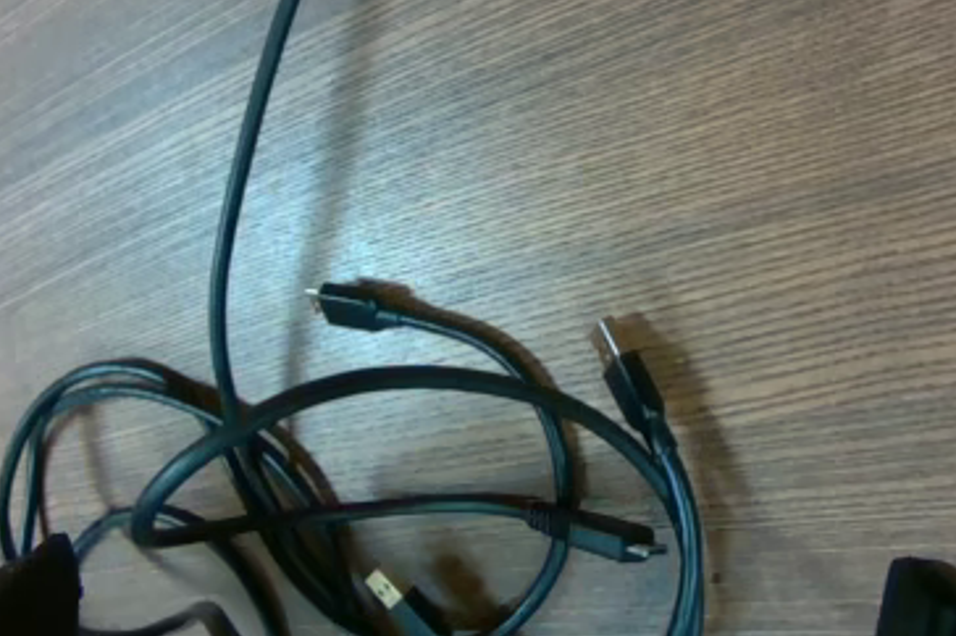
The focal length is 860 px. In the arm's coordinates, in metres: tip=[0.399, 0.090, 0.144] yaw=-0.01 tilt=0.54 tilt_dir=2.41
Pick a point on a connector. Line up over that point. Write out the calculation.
Connector: at (350, 306)
Where the gripper would land: (721, 372)
Error right in the picture ≈ -0.116 m
Error up in the picture ≈ 0.013 m
Picture right, in the arm's axes = (cos(yaw), sin(yaw)) = (cos(-0.01), sin(-0.01)) = (1.000, -0.010)
Picture up, in the arm's axes = (-sin(yaw), cos(yaw)) = (0.010, 1.000)
Move = error right × picture right + error up × picture up = -0.116 × (1.000, -0.010) + 0.013 × (0.010, 1.000) = (-0.116, 0.014) m
New position = tip + move = (0.399, 0.090) + (-0.116, 0.014) = (0.283, 0.104) m
Length of the move = √((-0.116)² + 0.014²) = 0.117 m
Lined up to begin with (within 0.02 m)? 0.117 ≥ 0.02, so no
